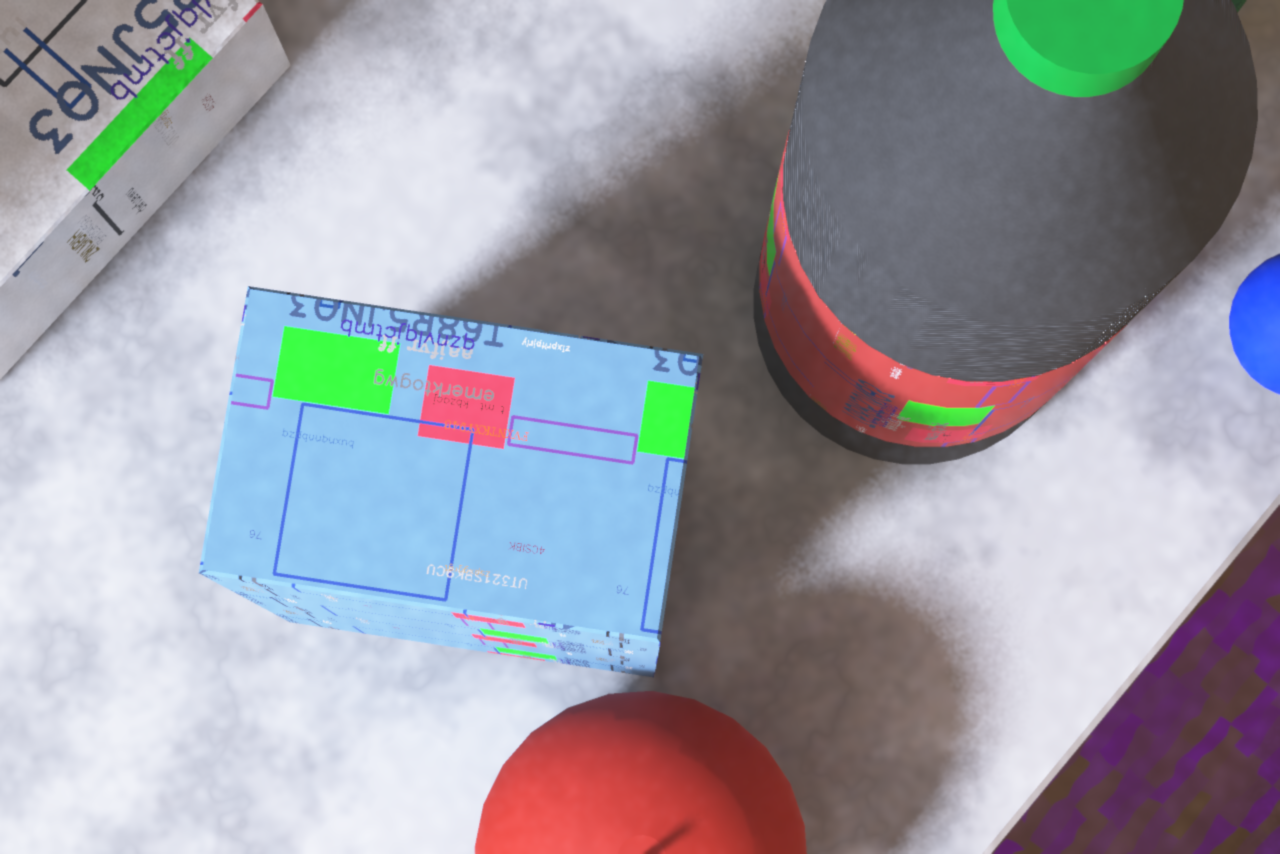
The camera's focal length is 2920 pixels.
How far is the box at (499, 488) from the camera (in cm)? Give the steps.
Physical span ≈ 9.8 cm
Opposite edges: (220, 447), (678, 515)
Span in pixels = √((678 − 220)² + (515 − 447)²) = 463 px
Depth = focal length × physical span / span in pixels = 2920 × 9.8 / 463 = 61.8 cm
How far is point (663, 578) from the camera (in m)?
0.62
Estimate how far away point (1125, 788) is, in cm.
161.8
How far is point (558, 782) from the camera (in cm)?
70.9
